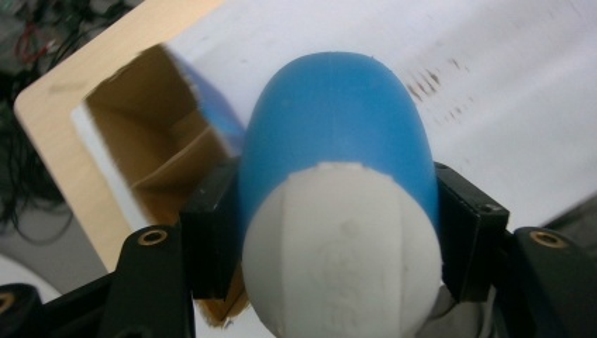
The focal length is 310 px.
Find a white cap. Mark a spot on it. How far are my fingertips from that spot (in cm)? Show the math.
Where the fingertips would meet: pixel (324, 189), depth ≈ 11.4 cm
White cap: pixel (342, 259), depth ≈ 5.9 cm
Forward = object depth - fingertip depth = 5.9 - 11.4 = -5.5 cm
Right of the fingertips ≈ -0.1 cm
Down from the fingertips ≈ 1.0 cm
Total distance = √(forward² + right² + down²) = √((-5.5)² + (-0.1)² + 1.0²) = 5.6 cm
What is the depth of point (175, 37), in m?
0.455
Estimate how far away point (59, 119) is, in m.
0.495
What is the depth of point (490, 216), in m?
0.072
